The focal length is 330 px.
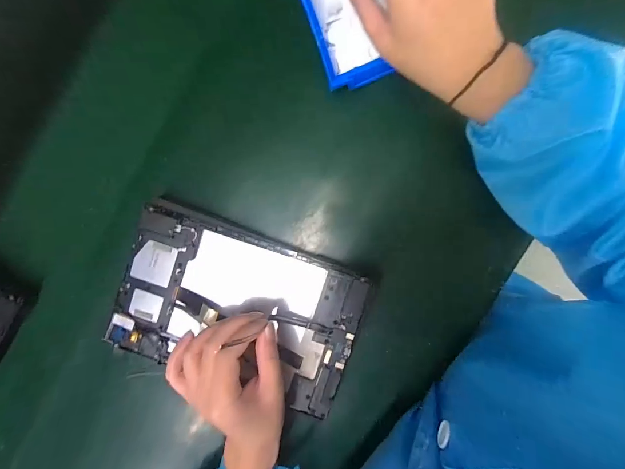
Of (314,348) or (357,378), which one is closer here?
(314,348)

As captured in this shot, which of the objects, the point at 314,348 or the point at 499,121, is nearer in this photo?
the point at 499,121

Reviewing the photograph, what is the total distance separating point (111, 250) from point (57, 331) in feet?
0.41

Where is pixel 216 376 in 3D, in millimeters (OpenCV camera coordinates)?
(-76, 112, 259)

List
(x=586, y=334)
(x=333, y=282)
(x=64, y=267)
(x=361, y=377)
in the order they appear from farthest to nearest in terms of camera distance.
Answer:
(x=64, y=267)
(x=361, y=377)
(x=333, y=282)
(x=586, y=334)

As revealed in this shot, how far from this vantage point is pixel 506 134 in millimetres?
240

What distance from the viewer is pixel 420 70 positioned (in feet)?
0.79

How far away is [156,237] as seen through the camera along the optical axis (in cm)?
33.4

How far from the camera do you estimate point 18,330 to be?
38.1 centimetres

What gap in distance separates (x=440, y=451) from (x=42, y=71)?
61.1 cm

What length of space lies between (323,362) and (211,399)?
0.11m

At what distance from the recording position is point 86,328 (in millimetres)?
482

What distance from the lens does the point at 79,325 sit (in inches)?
18.57

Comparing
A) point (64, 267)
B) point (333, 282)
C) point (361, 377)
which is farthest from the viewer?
point (64, 267)

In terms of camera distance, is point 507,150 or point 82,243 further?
point 82,243

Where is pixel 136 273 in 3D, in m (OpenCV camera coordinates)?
(-0.179, 0.040, 0.333)

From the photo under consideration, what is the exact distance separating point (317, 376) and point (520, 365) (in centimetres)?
17.6

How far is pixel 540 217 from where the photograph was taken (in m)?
0.27

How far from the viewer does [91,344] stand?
490mm

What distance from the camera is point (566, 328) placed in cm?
23.5

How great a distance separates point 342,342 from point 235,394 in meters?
0.11

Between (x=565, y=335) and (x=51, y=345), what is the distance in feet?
1.87

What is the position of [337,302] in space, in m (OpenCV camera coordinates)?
(0.025, 0.067, 0.322)
